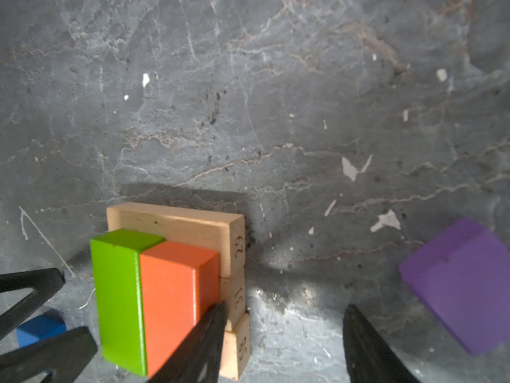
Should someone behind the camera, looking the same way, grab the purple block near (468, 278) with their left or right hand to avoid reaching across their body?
Right
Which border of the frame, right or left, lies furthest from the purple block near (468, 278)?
Left
